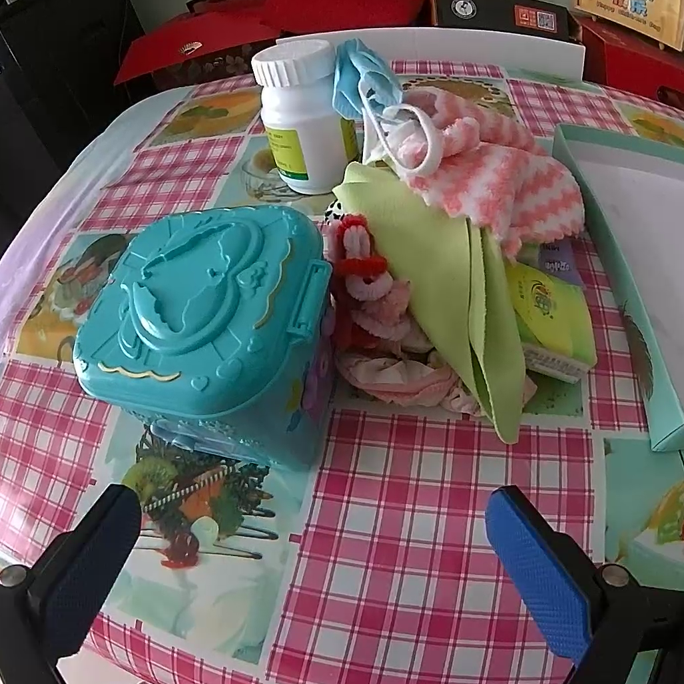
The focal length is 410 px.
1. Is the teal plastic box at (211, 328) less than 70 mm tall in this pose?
No
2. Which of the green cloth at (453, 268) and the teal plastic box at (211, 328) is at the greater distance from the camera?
The green cloth
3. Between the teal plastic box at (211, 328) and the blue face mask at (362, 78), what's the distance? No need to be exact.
149 mm
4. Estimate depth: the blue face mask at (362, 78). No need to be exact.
159 mm
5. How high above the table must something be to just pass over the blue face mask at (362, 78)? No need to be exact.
107 mm
